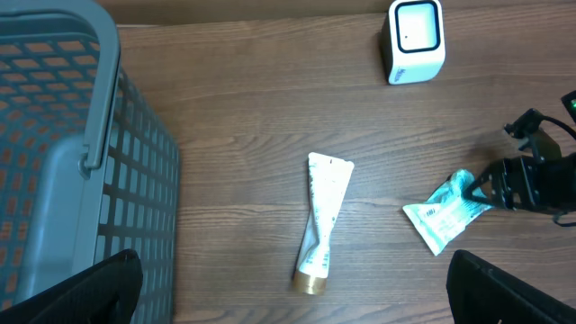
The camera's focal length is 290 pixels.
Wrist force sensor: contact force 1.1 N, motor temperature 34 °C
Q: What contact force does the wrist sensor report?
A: The wrist sensor reports a contact force of 1.1 N.
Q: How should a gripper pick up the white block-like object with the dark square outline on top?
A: Gently, by its opposite sides
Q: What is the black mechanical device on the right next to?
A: It is next to a pale blue and white piece lying on the wooden surface.
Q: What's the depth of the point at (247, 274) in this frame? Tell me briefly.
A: Depth: 18.3 in.
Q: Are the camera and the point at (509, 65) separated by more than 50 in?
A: No.
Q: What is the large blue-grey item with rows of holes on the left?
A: A plastic basket
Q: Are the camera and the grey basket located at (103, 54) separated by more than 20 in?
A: No.
